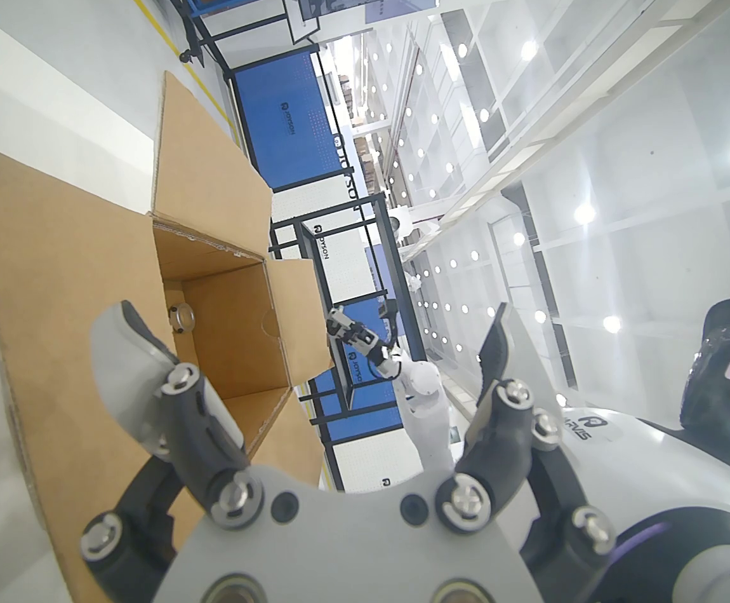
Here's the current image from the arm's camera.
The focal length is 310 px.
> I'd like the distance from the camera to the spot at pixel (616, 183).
Approximately 12.8 ft.
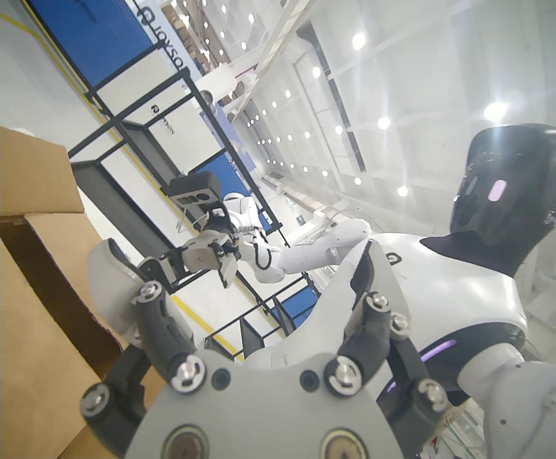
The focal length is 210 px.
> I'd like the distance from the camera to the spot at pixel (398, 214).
Approximately 17.2 ft.
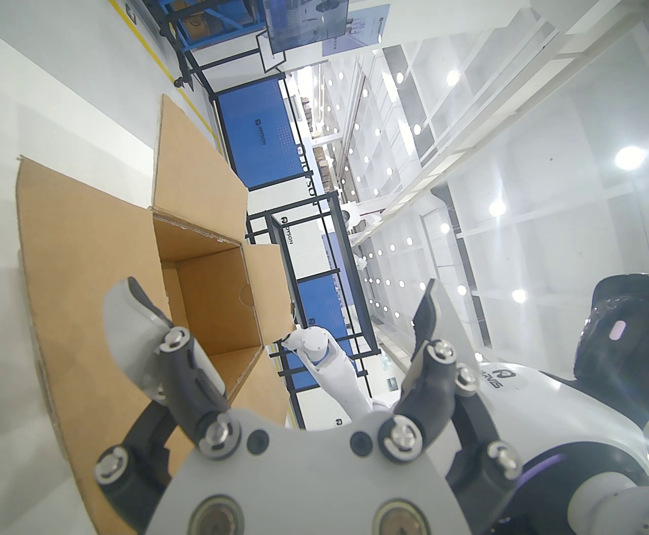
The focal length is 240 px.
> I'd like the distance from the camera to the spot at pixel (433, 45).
Approximately 12.7 ft.
